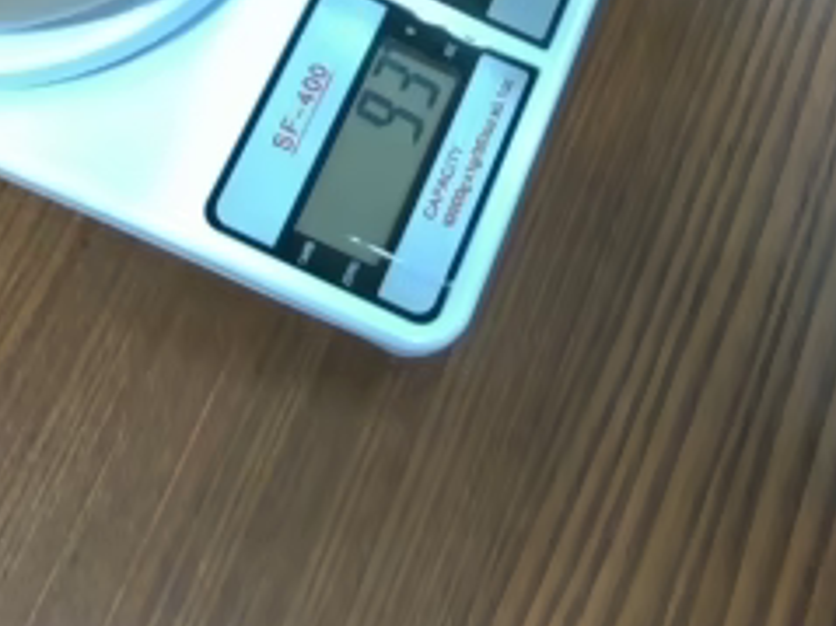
To bring the scale at x=292, y=113 to the horizontal middle of the image, push it to the right.
The translation of the scale at x=292, y=113 that puts it where the display at x=407, y=92 is, in camera coordinates, is 2.6 centimeters to the right, 0.5 centimeters up and 0.6 centimeters forward.
